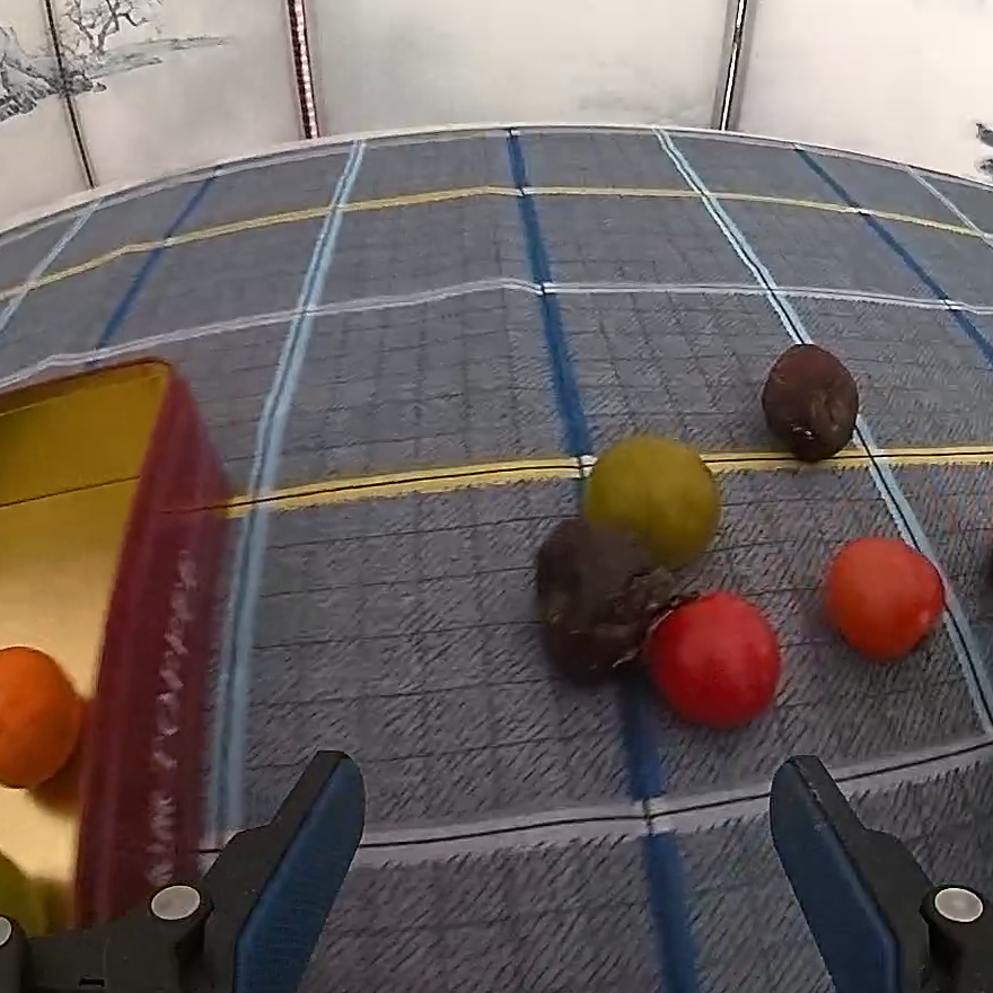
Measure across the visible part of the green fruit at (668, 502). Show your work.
Actual span ~ 3.7 cm
Edge pixels: (597, 455), (716, 535)
Apparent span = sqrt((716 - 597)**2 + (535 - 455)**2) = 143 px
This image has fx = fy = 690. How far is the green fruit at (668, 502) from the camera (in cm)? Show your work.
Depth = focal length * actual span / apparent span = 690 * 3.7 / 143 = 17.9 cm
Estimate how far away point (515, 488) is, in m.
0.207
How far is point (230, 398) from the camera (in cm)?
23.1
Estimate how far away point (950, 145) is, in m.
0.631
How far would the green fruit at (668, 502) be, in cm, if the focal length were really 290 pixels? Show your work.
Depth = focal length * actual span / apparent span = 290 * 3.7 / 143 = 7.5 cm
